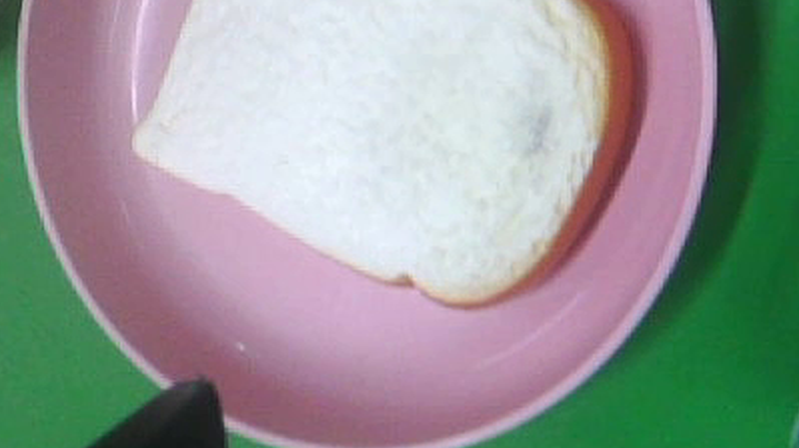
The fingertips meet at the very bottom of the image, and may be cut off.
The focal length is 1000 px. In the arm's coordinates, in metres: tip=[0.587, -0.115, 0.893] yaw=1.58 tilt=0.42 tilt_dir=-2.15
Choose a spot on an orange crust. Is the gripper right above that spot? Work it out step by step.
Orange crust: at (609, 159)
Where the gripper would land: (741, 215)
Offset right in the picture ≈ -0.032 m
Offset up in the picture ≈ 0.017 m
Picture right, in the arm's axes = (cos(yaw), sin(yaw)) = (cos(1.58), sin(1.58)) = (-0.009, 1.000)
Picture up, in the arm's axes = (-sin(yaw), cos(yaw)) = (-1.000, -0.009)
Move = offset right × picture right + offset up × picture up = -0.032 × (-0.009, 1.000) + 0.017 × (-1.000, -0.009) = (-0.017, -0.032) m
Target = tip + move = (0.587, -0.115) + (-0.017, -0.032) = (0.570, -0.147) m
Distance to move = √((-0.017)² + (-0.032)²) = 0.036 m
Lined up (within 0.02 m)? 0.036 ≥ 0.02, so no
